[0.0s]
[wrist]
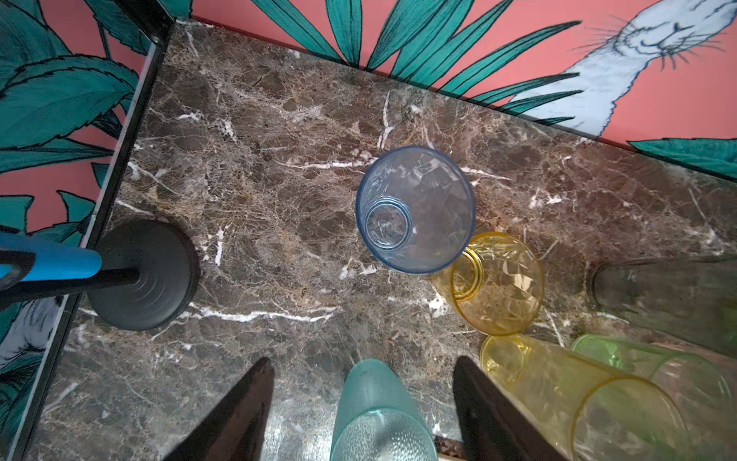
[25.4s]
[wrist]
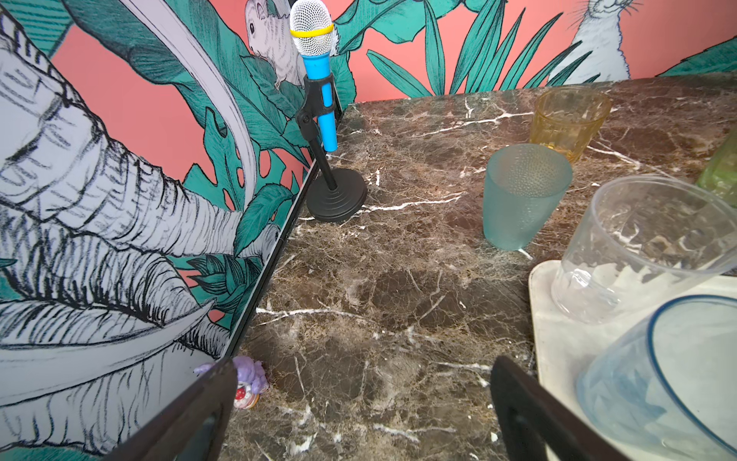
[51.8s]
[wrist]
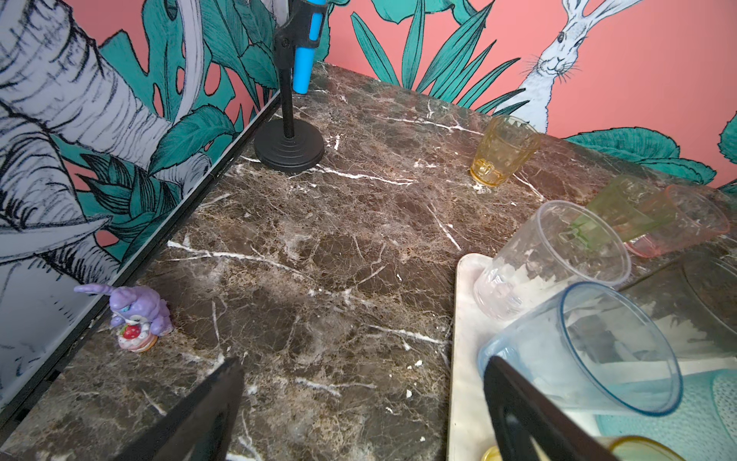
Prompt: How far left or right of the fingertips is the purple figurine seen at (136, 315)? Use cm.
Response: left: 19.7

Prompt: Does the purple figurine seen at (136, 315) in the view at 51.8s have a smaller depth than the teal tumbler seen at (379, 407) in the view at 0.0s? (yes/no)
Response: no

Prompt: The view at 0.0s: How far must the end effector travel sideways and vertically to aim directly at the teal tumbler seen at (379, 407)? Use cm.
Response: right: 1.5; down: 11.2

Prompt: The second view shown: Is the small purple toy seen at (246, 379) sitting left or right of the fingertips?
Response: left

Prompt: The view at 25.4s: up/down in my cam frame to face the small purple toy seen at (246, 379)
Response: down

